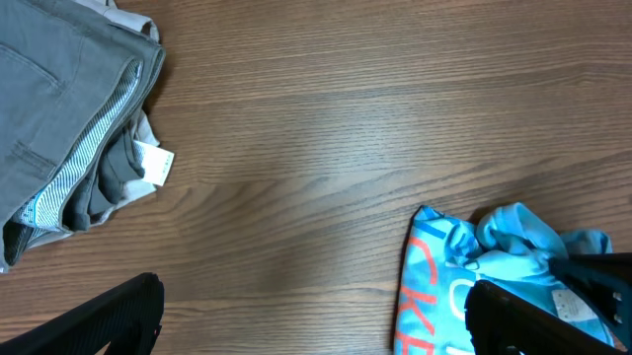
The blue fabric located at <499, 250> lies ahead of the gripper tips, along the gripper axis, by 0.18 meters.
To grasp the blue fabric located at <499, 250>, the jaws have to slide right.
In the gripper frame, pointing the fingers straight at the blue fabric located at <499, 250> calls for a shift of 0.18 meters to the right and 0.13 meters down.
